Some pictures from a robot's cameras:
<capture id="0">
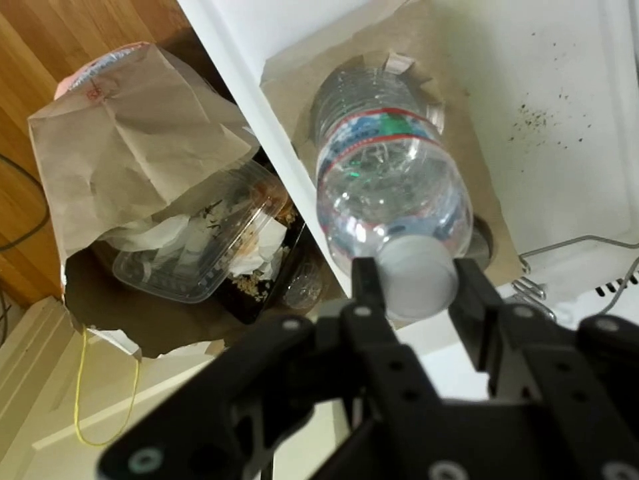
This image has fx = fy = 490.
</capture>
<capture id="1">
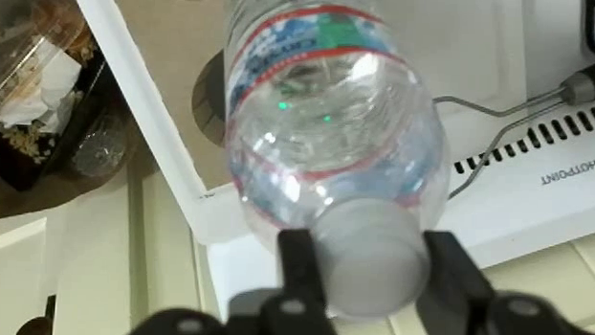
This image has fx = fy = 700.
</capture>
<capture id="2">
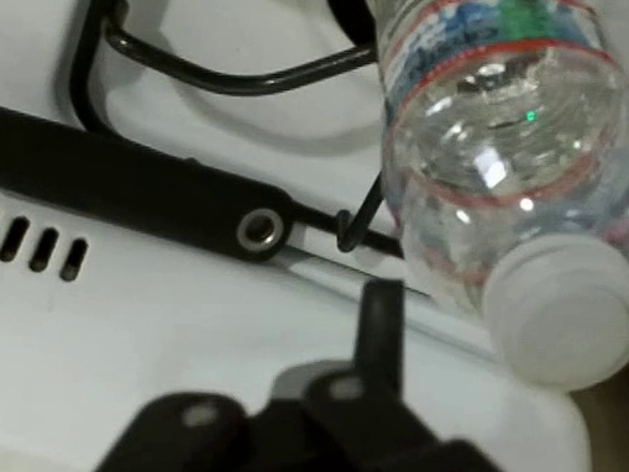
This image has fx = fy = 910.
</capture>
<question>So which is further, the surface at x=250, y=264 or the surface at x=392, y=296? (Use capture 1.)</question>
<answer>surface at x=250, y=264</answer>
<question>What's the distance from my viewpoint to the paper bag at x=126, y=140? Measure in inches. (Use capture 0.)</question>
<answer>22.4</answer>
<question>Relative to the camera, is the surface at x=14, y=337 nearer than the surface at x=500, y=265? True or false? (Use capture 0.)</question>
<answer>false</answer>
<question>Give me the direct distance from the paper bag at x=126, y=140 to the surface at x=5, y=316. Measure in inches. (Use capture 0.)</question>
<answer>48.8</answer>
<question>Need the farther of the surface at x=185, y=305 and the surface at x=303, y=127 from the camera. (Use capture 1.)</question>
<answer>surface at x=185, y=305</answer>
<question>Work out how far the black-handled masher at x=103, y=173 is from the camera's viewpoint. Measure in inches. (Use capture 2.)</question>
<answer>13.0</answer>
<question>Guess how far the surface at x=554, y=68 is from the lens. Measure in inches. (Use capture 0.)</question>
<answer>14.5</answer>
